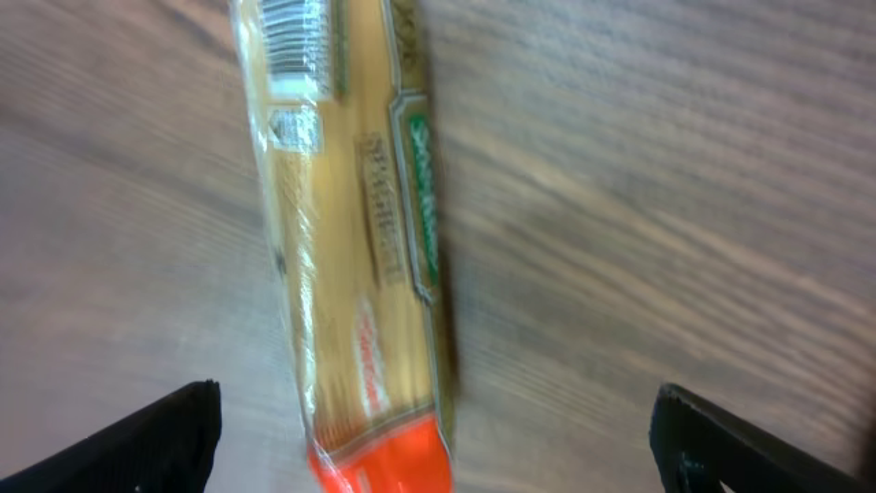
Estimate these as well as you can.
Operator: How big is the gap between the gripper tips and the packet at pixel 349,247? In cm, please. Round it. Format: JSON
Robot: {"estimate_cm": 7}
